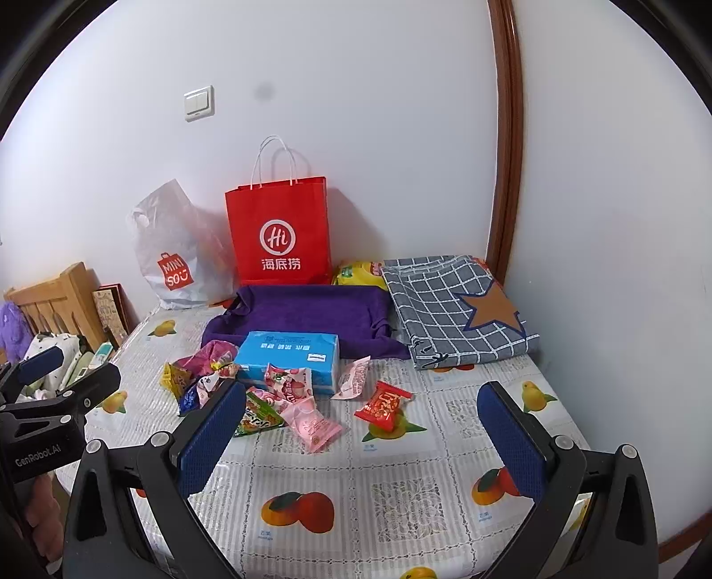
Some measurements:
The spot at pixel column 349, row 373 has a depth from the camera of 16 in.
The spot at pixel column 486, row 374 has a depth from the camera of 17 in.
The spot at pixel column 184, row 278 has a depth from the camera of 22 in.
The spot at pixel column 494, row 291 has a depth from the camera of 22 in.
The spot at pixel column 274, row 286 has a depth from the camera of 25 in.
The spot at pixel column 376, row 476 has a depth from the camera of 11 in.
